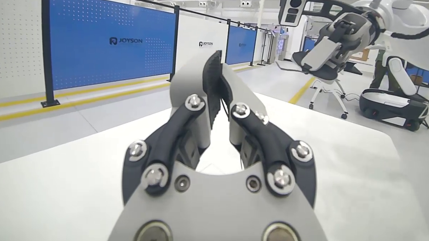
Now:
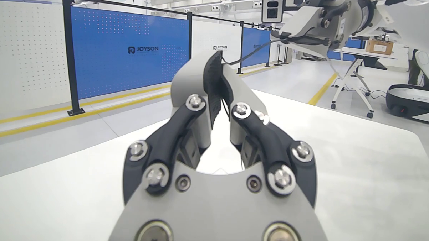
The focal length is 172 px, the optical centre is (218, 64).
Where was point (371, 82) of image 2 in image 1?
[346, 85]
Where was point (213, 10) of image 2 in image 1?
[199, 6]
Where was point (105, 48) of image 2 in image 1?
[85, 38]
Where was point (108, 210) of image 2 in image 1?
[92, 208]
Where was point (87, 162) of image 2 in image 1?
[68, 157]
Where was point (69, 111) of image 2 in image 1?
[42, 103]
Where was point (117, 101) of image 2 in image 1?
[95, 94]
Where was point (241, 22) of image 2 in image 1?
[228, 20]
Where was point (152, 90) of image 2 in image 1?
[133, 84]
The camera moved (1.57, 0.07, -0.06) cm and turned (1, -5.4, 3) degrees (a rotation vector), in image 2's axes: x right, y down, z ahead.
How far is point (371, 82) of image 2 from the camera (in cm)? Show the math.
Same point in image 1: (346, 85)
Lens distortion: too large to triangulate
Depth ≈ 289.5 cm
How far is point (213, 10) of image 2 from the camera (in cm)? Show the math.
Same point in image 1: (199, 6)
Lens distortion: small
Without the rotation = (199, 6) rotated by (-1, 5.4, -3) degrees = (212, 10)
Shift in x = 212 - 213 = -1 px, too small to triangulate
Depth ≈ 548.8 cm
